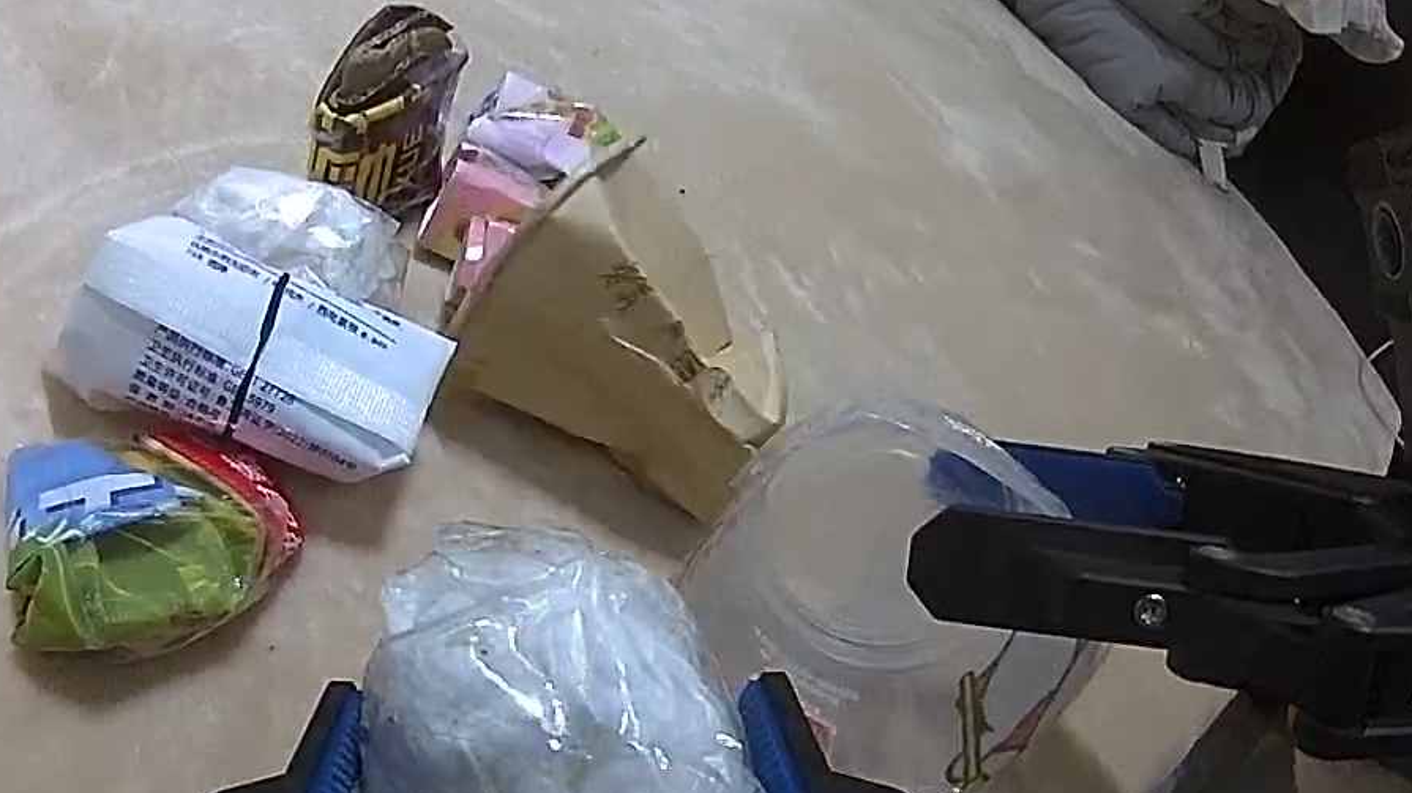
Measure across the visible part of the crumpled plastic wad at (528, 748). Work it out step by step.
True span: about 4.1 cm
Endpoints: (362, 748), (745, 748)
Span in the image = 745 - 362 = 383 px
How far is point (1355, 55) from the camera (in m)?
0.89
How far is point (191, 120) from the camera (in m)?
0.26
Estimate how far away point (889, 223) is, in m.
0.44
